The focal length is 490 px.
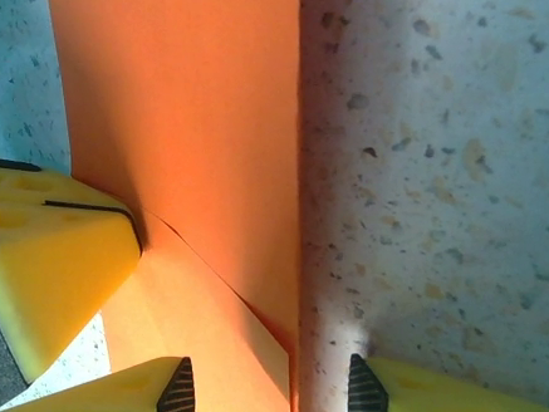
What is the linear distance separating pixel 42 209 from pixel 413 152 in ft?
0.287

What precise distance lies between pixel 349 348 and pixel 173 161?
0.054 metres

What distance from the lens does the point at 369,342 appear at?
0.093m

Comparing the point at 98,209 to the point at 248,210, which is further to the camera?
the point at 98,209

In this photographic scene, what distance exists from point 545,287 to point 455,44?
0.036 m

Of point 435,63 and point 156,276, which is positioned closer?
point 435,63

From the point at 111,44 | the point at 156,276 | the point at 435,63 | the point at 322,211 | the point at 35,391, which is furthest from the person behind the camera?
the point at 35,391

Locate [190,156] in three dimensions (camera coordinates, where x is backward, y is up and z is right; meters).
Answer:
(-0.105, 0.011, -0.018)

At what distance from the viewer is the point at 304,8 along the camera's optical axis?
0.078 m

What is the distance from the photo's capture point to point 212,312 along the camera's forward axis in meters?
0.121

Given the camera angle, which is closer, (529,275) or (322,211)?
(529,275)

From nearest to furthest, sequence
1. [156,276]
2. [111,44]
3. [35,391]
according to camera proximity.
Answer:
1. [111,44]
2. [156,276]
3. [35,391]

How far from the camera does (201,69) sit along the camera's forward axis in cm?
9.5

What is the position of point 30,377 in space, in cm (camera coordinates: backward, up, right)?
(-10.8, -3.8, -5.4)

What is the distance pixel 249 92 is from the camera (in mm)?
89

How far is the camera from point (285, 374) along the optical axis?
110 mm

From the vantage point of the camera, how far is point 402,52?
2.77 inches

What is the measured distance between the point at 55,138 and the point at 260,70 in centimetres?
8.7

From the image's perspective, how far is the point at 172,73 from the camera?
100 millimetres

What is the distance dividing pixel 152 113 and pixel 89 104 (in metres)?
0.028

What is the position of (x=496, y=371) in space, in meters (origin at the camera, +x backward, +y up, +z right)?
(-0.078, -0.026, 0.035)

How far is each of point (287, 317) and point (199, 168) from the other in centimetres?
3.6

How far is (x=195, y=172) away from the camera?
0.348ft
